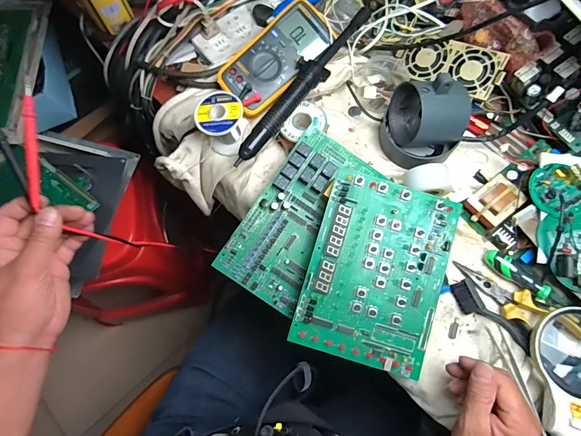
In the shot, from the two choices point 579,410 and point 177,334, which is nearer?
point 579,410

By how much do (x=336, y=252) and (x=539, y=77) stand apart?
1.146 feet

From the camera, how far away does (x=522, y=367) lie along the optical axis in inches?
16.62

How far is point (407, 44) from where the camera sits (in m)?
0.532

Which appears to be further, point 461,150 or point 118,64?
point 118,64

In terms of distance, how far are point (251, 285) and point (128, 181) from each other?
0.428 meters

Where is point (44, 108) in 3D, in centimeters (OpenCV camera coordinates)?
(-47.3, -21.1, 70.1)

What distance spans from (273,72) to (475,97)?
11.02 inches

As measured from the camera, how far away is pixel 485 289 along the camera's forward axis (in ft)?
1.497

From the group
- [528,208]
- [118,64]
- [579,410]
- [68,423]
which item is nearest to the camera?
[579,410]

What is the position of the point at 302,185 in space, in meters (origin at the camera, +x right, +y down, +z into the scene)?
(0.015, -0.043, 0.480)

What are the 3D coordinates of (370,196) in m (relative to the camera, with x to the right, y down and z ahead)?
(0.098, -0.027, 0.448)

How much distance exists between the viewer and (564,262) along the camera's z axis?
0.422 meters

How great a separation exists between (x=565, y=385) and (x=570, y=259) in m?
0.141

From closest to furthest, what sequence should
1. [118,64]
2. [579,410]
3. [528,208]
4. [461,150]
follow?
[579,410], [528,208], [461,150], [118,64]

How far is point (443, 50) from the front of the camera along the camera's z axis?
51.3cm

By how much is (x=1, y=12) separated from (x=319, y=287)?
0.788 m

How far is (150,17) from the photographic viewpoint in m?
0.565

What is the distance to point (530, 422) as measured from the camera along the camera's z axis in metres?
0.333

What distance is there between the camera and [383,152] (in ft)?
1.731

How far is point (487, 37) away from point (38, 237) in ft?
1.948

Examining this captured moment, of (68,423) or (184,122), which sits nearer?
(184,122)

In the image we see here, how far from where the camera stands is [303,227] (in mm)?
474
